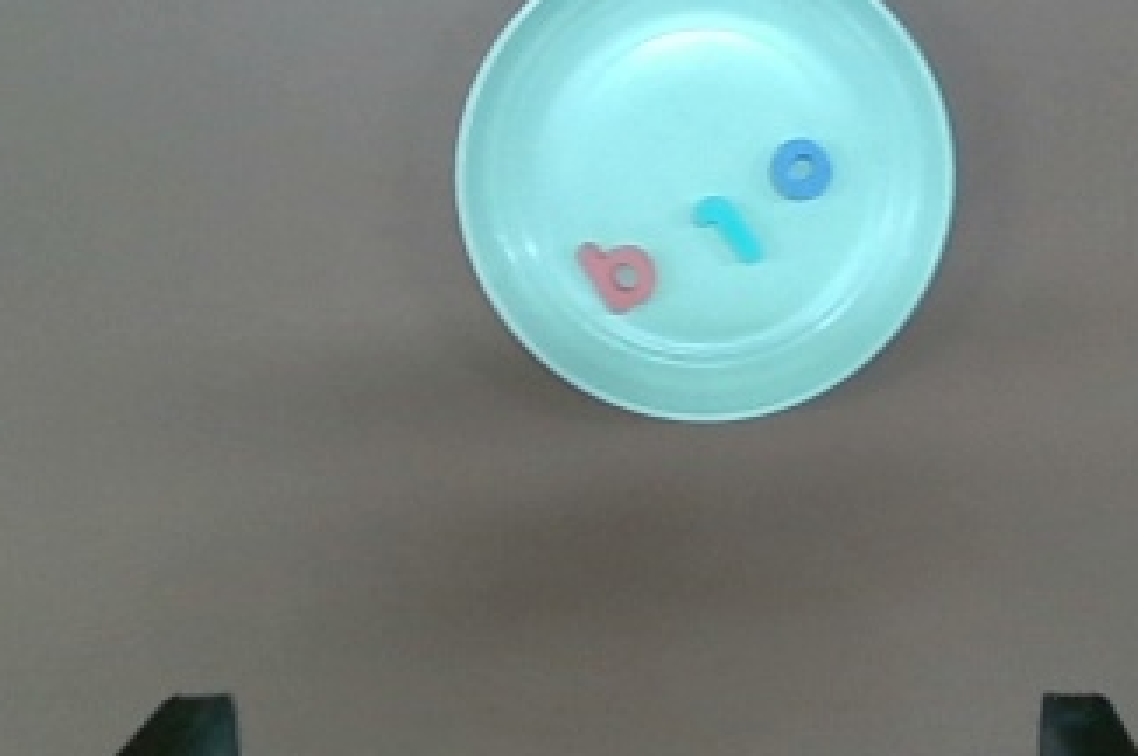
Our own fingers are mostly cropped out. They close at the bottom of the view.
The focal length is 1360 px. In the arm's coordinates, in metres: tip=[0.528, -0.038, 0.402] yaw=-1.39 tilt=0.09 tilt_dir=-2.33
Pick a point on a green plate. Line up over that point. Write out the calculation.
Green plate: at (705, 127)
Going straight down, the gripper lands at: (650, 206)
Error right in the image ≈ 0.023 m
Error up in the image ≈ 0.032 m
Image right, in the arm's axes = (cos(yaw), sin(yaw)) = (cos(-1.39), sin(-1.39)) = (0.180, -0.984)
Image up, in the arm's axes = (-sin(yaw), cos(yaw)) = (0.984, 0.180)
Move = error right × image right + error up × image up = 0.023 × (0.180, -0.984) + 0.032 × (0.984, 0.180) = (0.036, -0.017) m
Goal = tip + move = (0.528, -0.038) + (0.036, -0.017) = (0.564, -0.055) m
Distance to move = √(0.036² + (-0.017)²) = 0.040 m
Lined up before moving (within 0.02 m)? 0.040 ≥ 0.02, so no
